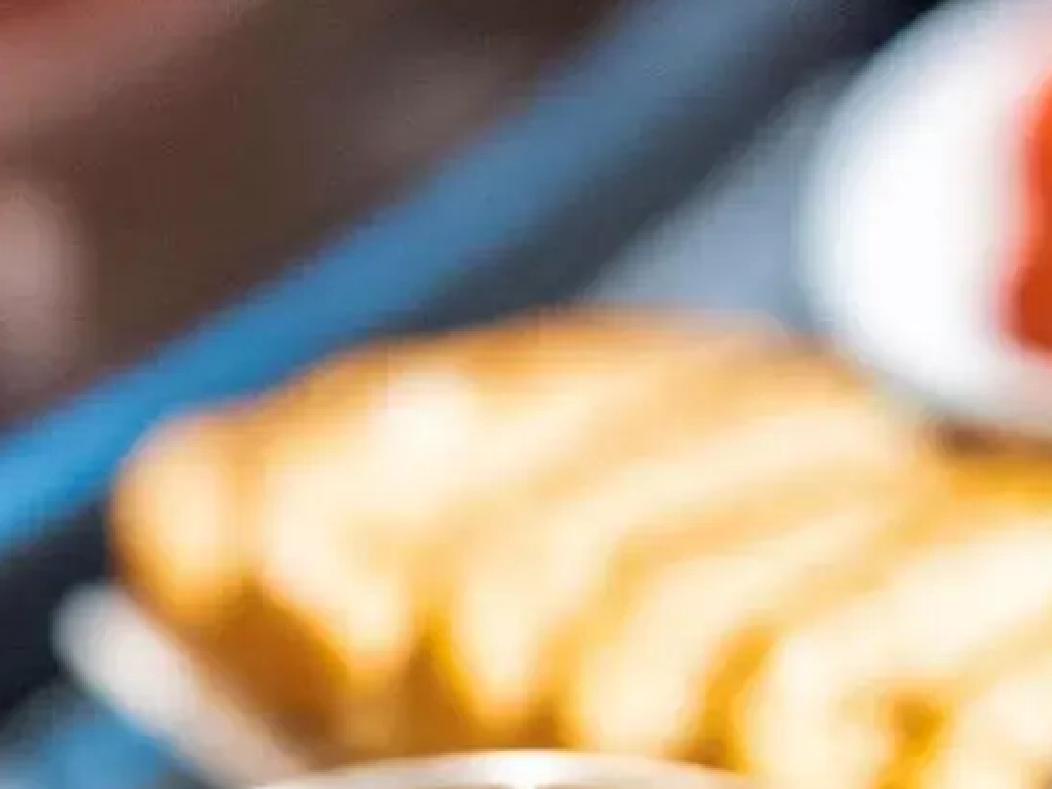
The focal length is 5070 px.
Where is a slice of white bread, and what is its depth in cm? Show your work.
Position in the image: (375, 493)
Edge pixels: (163, 621), (743, 323)
Apparent size = √((743 − 163)² + (621 − 323)²) = 652 px
True size ≈ 8.1 cm
Distance = focal length × true size ÷ apparent size = 5070 × 8.1 ÷ 652 = 63.0 cm
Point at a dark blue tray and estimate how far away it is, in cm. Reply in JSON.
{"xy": [426, 262], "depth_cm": 69.8}
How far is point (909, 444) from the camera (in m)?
0.645
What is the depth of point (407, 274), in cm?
69.5
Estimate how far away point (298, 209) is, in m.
0.679
